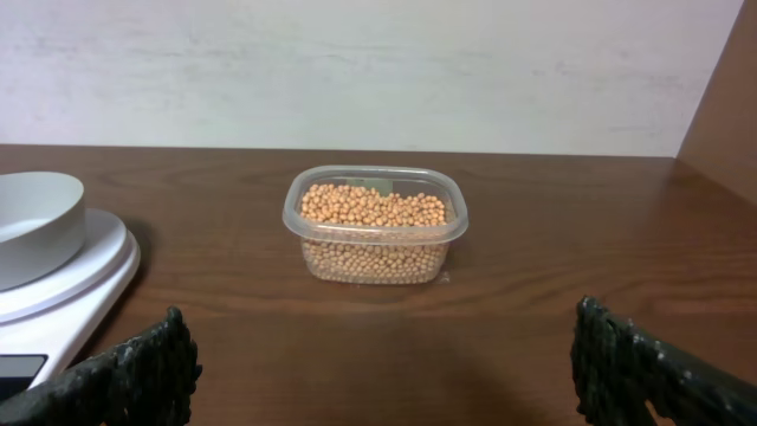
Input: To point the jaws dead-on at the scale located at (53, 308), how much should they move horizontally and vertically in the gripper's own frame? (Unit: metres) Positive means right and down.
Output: [-0.243, 0.115]
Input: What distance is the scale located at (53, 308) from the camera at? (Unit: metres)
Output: 0.286
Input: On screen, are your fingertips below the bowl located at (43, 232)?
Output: yes
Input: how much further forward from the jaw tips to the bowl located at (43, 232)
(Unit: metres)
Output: 0.167
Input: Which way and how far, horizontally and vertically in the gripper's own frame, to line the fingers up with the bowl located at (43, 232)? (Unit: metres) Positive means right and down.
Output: [-0.238, 0.056]
